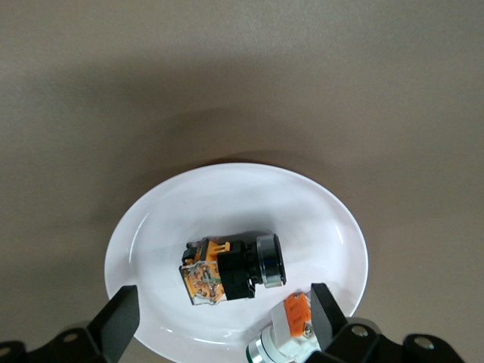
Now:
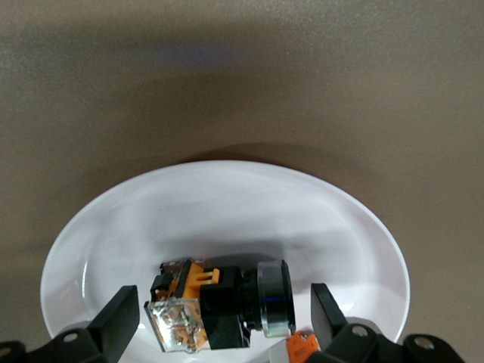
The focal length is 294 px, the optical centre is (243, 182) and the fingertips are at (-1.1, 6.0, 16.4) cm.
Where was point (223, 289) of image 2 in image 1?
[233, 254]
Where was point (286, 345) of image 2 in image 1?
[283, 305]
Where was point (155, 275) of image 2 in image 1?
[184, 250]
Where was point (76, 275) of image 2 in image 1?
[126, 255]
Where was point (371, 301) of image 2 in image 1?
[342, 261]
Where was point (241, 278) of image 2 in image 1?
[245, 248]
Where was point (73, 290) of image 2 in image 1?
[124, 265]
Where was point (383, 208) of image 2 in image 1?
[344, 191]
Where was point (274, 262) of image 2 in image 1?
[268, 235]
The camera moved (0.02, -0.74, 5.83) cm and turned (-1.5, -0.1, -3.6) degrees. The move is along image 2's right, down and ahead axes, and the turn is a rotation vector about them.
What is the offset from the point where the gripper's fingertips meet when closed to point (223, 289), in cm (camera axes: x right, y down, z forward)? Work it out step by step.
Match in image 1: (233, 254)
Lens distortion: small
With the camera's turn undone = (233, 254) rotated by (1.5, 0.1, 3.6) degrees = (229, 245)
Shift in y = 245 − 289 = -44 px
Pixels from centre = 245 − 182 = 63 px
Depth = (focal length × move down − pixels from centre × move ahead) ÷ shift = (294 × (-0.74) − 63 × 5.83) ÷ (-44) = (-217.56 − 367.29) ÷ (-44) = -584.85 ÷ (-44) = 13.3 cm
Right of the camera = (x − centre x) × depth ÷ focal length = (223 − 243) × 13.3 ÷ 294 = -0.9 cm
Down from the camera = (y − centre y) × depth ÷ focal length = (289 − 182) × 13.3 ÷ 294 = 4.8 cm
Offset = (right, down, depth) − fingertips = (-0.9, 4.8, 13.3) − (-1.1, 6.0, 16.4) = (0.2, -1.2, -3.1) cm
Would the fingertips close on that exact spot? maybe
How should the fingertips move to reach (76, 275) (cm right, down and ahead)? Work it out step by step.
Match in image 1: (126, 255)
Lens distortion: small
With the camera's turn undone = (126, 255) rotated by (1.5, 0.1, 3.6) degrees = (123, 239)
Shift in x = 123 − 76 = 47 px
Pixels from centre = 123 − 243 = -120 px
Depth = (focal length × move right − pixels from centre × move ahead) ÷ shift = (294 × 0.02 − (-120) × 5.83) ÷ 47 = (5.88 − (-699.6)) ÷ 47 = 705.48 ÷ 47 = 15.0 cm
Right of the camera = (x − centre x) × depth ÷ focal length = (76 − 243) × 15.0 ÷ 294 = -8.5 cm
Down from the camera = (y − centre y) × depth ÷ focal length = (275 − 182) × 15.0 ÷ 294 = 4.7 cm
Offset = (right, down, depth) − fingertips = (-8.5, 4.7, 15.0) − (-1.1, 6.0, 16.4) = (-7.4, -1.3, -1.4) cm
Would the fingertips close on that exact spot? no
